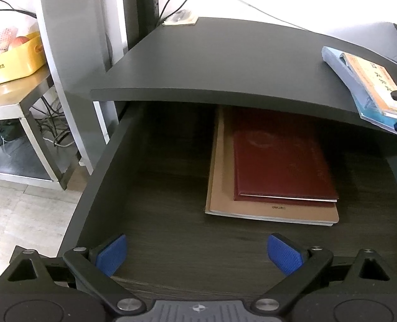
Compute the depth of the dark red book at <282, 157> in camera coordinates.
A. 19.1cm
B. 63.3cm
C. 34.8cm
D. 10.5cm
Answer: C
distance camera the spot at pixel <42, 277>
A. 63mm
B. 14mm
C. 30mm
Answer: A
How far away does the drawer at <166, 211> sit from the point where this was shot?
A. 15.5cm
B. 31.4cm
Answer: B
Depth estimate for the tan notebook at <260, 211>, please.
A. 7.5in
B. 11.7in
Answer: B
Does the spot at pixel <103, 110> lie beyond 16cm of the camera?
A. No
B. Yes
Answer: B
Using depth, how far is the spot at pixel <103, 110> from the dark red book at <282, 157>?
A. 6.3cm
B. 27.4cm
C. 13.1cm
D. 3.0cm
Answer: B
